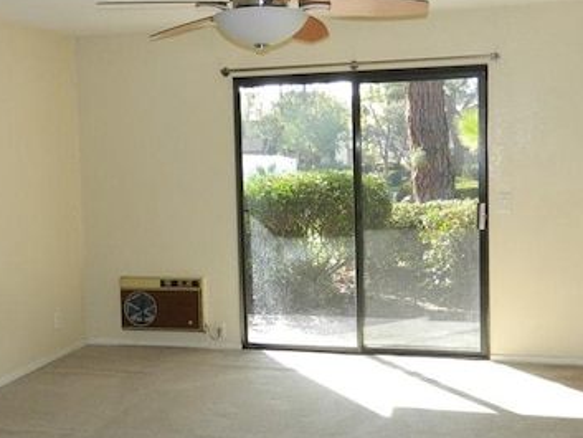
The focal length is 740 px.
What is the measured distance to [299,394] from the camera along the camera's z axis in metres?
4.36

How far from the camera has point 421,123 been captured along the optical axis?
491 cm

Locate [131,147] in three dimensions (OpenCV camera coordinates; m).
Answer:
(-1.18, -0.52, 5.42)

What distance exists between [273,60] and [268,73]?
0.32ft

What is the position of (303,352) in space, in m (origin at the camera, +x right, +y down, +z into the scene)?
(0.08, 0.95, 5.24)

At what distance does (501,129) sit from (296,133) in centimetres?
138

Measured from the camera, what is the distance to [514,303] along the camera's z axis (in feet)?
15.9

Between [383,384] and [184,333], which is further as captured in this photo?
[184,333]

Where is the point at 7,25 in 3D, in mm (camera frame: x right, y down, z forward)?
(-1808, -1230, 4690)

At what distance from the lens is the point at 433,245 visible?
4.95 metres

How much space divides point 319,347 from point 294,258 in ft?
2.16

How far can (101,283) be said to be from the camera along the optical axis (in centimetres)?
559

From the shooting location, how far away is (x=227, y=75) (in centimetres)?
517

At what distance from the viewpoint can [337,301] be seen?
518 cm

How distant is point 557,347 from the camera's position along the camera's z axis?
15.8ft

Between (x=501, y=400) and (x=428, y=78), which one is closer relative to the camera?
(x=501, y=400)

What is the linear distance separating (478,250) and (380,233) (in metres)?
0.65

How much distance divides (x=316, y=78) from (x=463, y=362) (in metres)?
2.15

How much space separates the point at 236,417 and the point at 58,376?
1.48 metres

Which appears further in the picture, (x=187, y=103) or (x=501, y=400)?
(x=187, y=103)

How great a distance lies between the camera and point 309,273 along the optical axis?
17.1ft
